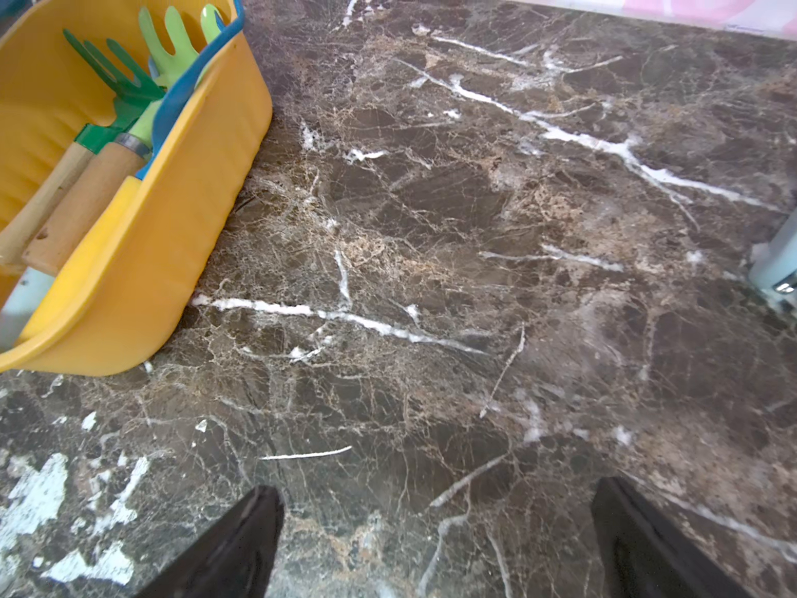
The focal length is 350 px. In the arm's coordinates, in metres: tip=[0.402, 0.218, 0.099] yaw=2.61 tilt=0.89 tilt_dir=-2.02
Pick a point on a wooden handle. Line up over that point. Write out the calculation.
Wooden handle: pixel (118, 161)
Where the gripper would land: (455, 494)
Error right in the image ≈ -0.204 m
Error up in the image ≈ 0.171 m
Image right, in the arm's axes = (cos(yaw), sin(yaw)) = (cos(2.61), sin(2.61)) = (-0.862, 0.507)
Image up, in the arm's axes = (-sin(yaw), cos(yaw)) = (-0.507, -0.862)
Move = error right × image right + error up × image up = -0.204 × (-0.862, 0.507) + 0.171 × (-0.507, -0.862) = (0.089, -0.251) m
Target = tip + move = (0.402, 0.218) + (0.089, -0.251) = (0.491, -0.033) m
Length of the move = √(0.089² + (-0.251)²) = 0.266 m
Lined up before the move (within 0.02 m)? 0.266 ≥ 0.02, so no
